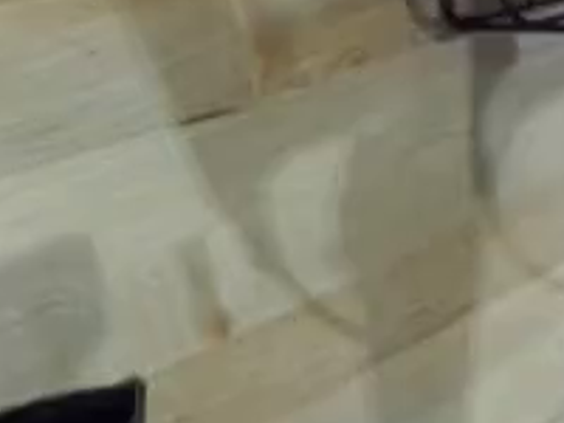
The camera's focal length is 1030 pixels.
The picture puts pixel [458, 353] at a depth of 0.54 metres.
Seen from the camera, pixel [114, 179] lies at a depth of 0.39 metres.
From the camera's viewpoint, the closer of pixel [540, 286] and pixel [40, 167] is pixel [40, 167].
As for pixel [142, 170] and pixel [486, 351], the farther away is pixel [486, 351].
